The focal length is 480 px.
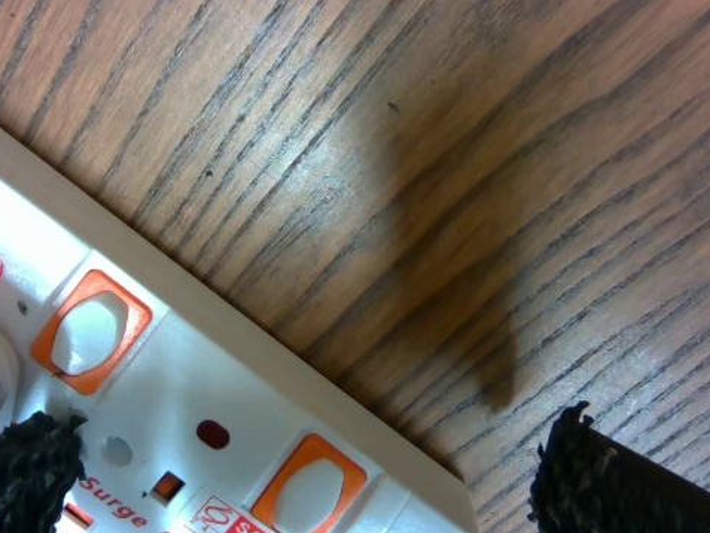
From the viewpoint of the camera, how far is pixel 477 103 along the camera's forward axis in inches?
3.80

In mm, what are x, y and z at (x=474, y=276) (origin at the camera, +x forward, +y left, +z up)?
(106, -25, -2)

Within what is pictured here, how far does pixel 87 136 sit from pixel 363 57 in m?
0.06

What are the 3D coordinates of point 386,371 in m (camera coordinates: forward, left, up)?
(0.114, -0.007, -0.024)

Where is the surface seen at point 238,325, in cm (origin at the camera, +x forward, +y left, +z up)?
(10.5, 2.6, -1.3)

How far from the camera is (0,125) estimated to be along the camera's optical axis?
0.338 feet

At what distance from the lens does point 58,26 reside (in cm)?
9.6

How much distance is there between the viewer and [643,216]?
0.10 metres

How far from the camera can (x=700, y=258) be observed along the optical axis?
0.10m

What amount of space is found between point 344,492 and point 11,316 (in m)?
0.07

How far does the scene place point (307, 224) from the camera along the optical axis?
10.5 centimetres

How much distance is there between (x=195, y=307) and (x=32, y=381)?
35 mm

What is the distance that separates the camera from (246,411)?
9.6cm

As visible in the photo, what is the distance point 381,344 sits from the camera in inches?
4.40

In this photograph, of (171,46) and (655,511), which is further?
(171,46)

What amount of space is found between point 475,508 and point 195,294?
8.7 centimetres

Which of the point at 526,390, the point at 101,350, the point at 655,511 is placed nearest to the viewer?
the point at 655,511

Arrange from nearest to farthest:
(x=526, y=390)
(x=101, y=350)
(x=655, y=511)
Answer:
1. (x=655, y=511)
2. (x=101, y=350)
3. (x=526, y=390)

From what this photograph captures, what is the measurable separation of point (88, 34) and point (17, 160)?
0.03 m

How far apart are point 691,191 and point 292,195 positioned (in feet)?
0.26

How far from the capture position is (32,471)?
0.247 feet

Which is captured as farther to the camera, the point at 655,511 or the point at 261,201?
the point at 261,201

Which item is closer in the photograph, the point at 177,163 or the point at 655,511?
the point at 655,511
